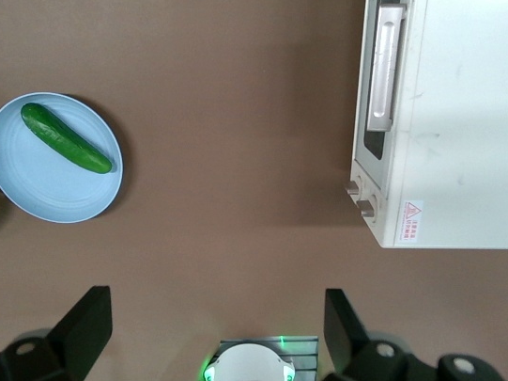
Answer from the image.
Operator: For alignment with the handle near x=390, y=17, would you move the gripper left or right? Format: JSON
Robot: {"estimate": "right"}
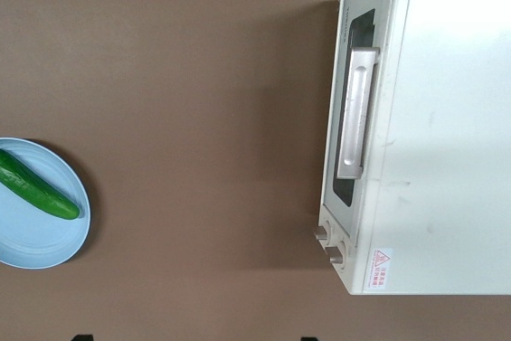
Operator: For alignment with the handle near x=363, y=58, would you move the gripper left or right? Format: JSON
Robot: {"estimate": "right"}
